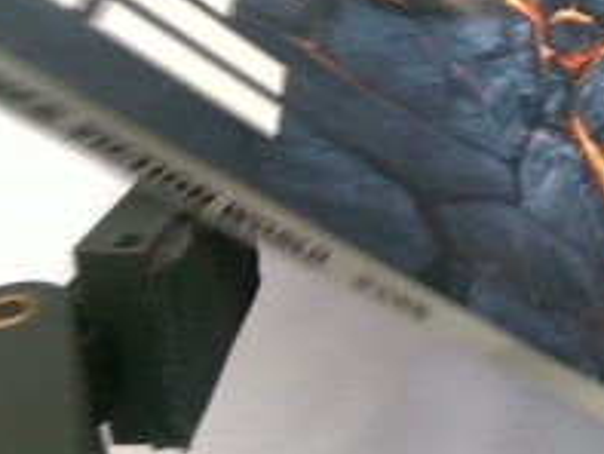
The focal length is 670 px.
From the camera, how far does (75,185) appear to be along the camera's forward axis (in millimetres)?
249

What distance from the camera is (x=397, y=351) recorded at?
0.677 feet

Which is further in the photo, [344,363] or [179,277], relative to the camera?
[344,363]

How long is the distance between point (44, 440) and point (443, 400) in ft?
0.51

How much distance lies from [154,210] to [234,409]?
131 millimetres

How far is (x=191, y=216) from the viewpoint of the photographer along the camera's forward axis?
0.281 feet

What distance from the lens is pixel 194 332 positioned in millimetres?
85

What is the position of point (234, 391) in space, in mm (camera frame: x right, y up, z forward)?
(-19, -48, 207)

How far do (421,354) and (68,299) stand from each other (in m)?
0.14

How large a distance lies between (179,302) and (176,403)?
0.038 ft

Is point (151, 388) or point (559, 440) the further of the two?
point (559, 440)

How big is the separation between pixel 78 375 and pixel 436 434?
0.15 m

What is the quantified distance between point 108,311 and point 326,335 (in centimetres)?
13.9

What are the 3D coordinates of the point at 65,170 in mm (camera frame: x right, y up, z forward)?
(-82, 21, 253)

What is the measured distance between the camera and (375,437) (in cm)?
19.5

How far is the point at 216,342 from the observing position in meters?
0.09

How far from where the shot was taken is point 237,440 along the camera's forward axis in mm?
200

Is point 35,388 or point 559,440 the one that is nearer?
point 35,388

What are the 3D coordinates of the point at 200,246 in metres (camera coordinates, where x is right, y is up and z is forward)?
(-0.012, -0.002, 0.085)

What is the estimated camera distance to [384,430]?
19.6 centimetres

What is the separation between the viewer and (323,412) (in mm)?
200
